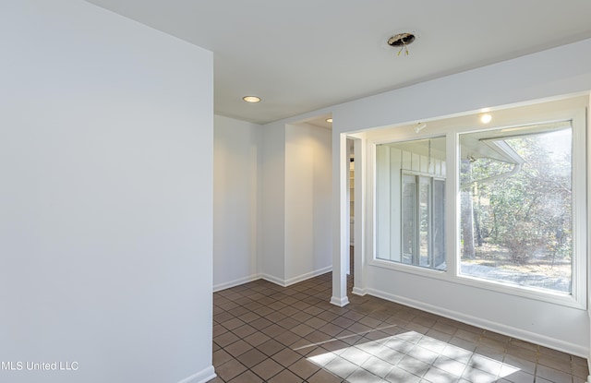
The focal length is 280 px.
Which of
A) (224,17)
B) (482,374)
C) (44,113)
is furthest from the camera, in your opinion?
(482,374)

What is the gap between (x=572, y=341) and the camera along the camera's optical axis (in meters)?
2.33

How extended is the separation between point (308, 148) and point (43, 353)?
3.71 m

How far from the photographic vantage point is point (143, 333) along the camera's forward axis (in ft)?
5.61

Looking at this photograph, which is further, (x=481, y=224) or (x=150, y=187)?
(x=481, y=224)

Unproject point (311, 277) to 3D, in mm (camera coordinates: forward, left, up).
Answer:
(4484, -260, -1379)

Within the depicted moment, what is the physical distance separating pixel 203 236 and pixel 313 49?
1566 millimetres

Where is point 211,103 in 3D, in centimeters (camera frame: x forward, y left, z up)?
(207, 62, 65)

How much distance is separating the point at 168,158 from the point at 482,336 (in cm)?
312

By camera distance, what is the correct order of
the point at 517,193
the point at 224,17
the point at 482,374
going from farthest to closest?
the point at 517,193, the point at 482,374, the point at 224,17

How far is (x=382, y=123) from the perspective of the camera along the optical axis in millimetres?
2928

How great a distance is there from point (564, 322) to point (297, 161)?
131 inches

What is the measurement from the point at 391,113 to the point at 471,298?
207 cm

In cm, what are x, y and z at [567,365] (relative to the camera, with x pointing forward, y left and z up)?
(217, -212, -135)

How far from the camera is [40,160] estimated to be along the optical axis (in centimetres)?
137

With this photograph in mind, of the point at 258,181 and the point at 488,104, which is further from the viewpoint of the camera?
the point at 258,181

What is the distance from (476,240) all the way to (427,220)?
0.57 m

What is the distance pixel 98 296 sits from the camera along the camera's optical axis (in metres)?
1.54

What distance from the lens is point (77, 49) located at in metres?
1.48

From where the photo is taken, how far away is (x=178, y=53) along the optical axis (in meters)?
1.88

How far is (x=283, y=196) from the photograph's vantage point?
4102 mm

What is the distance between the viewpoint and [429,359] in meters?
2.27

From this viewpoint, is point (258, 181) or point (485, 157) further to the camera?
point (258, 181)
